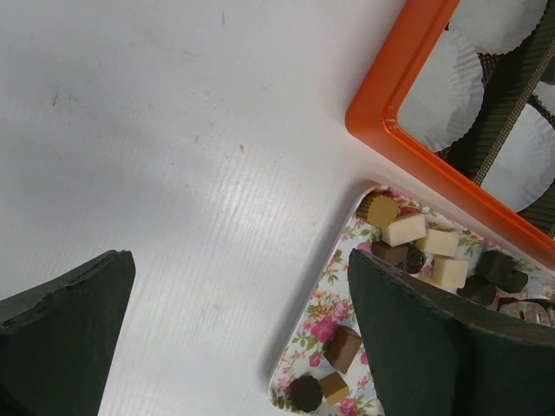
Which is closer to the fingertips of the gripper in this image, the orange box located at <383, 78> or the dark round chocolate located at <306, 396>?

orange box

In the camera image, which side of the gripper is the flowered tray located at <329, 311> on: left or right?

right

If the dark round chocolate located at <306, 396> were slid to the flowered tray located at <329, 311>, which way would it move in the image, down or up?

up

